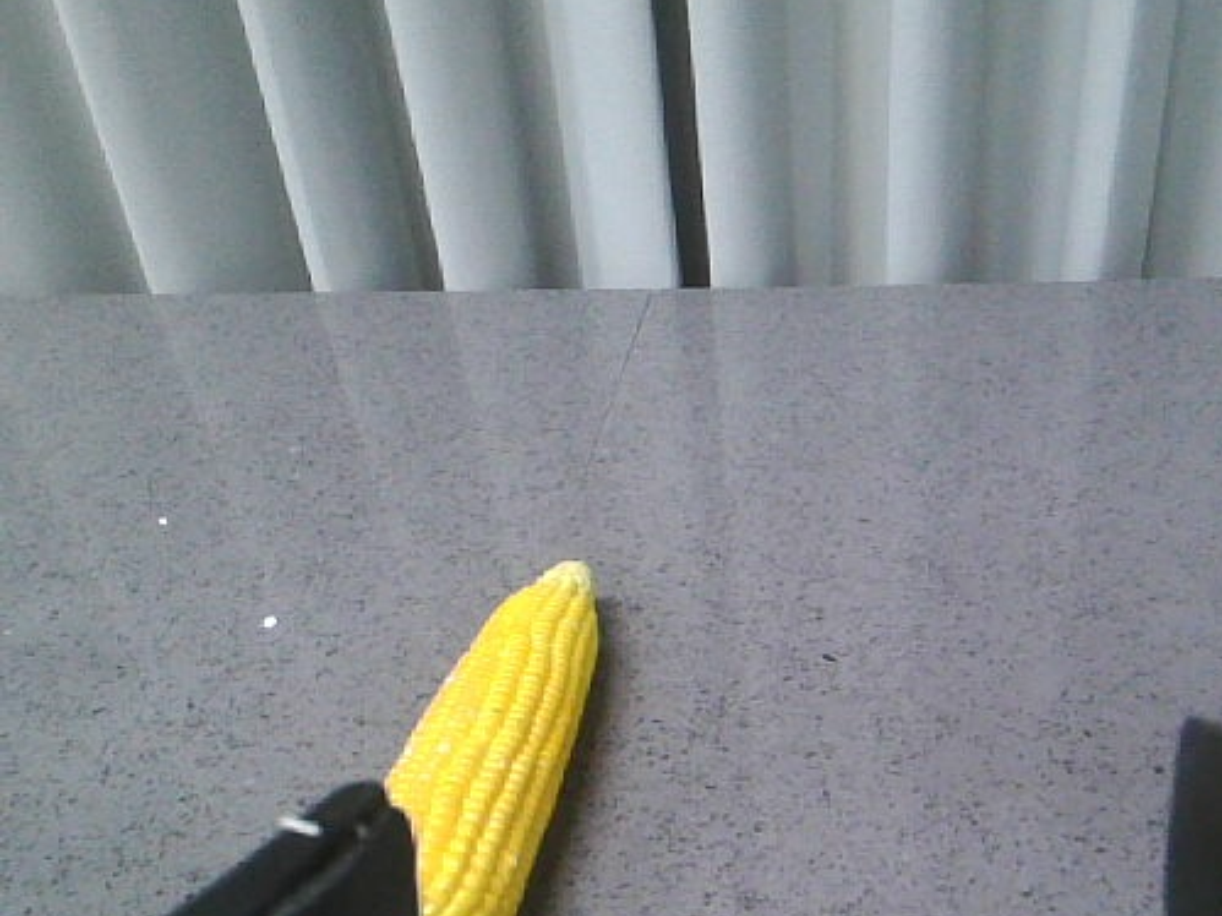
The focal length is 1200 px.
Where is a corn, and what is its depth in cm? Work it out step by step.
Location: (476, 777)
Endpoints: (410, 740), (556, 792)
Span in pixels = sqrt((556 - 410)**2 + (792 - 740)**2) = 155 px
Physical span ~ 4.7 cm
Distance from the camera = focal length * physical span / span in pixels = 1200 * 4.7 / 155 = 36.4 cm
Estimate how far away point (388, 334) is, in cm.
72.1
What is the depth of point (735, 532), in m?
0.539
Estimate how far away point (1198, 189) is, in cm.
74.1
